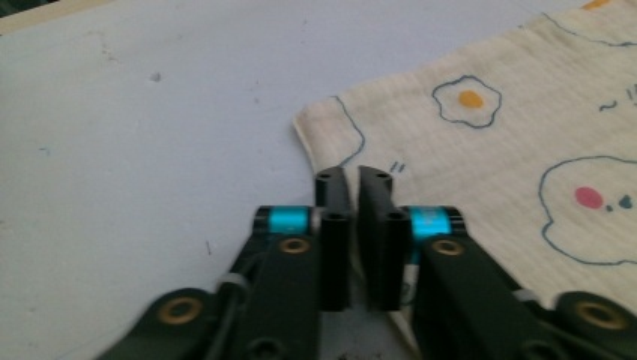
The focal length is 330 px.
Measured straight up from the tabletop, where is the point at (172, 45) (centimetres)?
Its height is 0.0 centimetres.
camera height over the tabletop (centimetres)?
The camera is at 10.8 centimetres.
